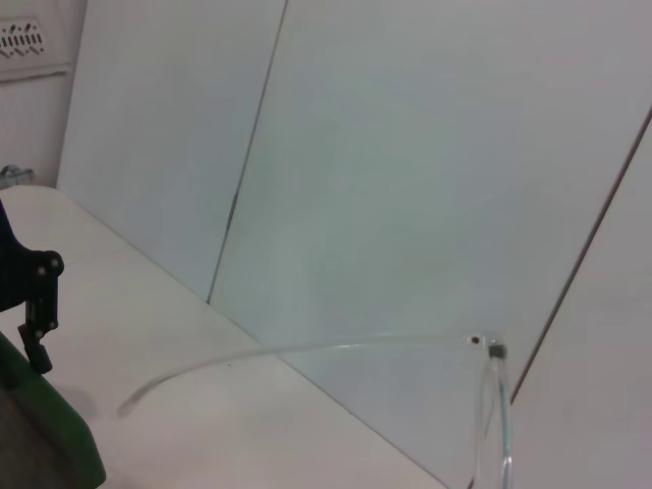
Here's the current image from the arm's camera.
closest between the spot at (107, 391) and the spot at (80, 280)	the spot at (107, 391)
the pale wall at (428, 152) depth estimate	528 millimeters
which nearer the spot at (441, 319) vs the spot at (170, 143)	the spot at (441, 319)
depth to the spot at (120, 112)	873 millimeters
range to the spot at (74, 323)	660 millimeters
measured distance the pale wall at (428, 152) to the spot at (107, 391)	362 millimeters
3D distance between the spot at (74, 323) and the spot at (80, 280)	104 millimeters
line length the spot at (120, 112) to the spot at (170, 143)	141 millimeters
